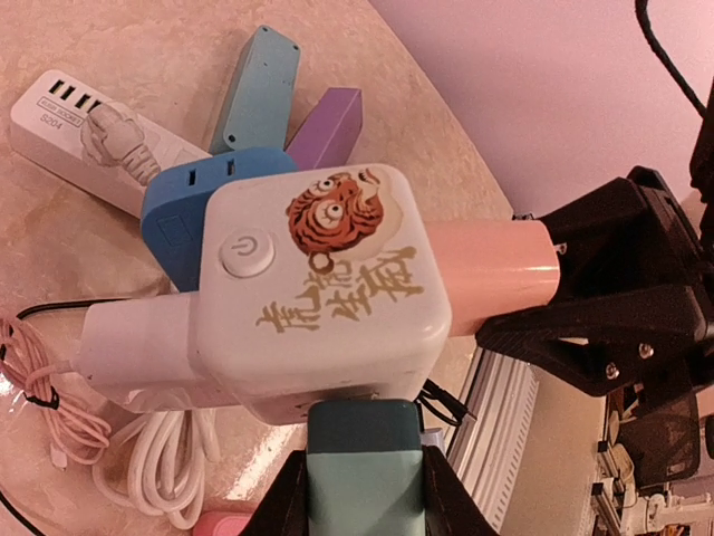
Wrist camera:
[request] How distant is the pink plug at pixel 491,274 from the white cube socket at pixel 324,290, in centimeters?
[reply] 5.1 centimeters
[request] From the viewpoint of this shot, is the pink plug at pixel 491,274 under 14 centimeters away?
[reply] Yes
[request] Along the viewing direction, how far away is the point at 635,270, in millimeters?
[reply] 132 millimeters
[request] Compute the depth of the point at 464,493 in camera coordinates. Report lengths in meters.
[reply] 0.069 meters
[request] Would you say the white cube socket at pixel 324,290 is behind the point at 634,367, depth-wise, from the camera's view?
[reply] No
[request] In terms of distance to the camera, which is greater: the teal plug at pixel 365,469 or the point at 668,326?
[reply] The point at 668,326
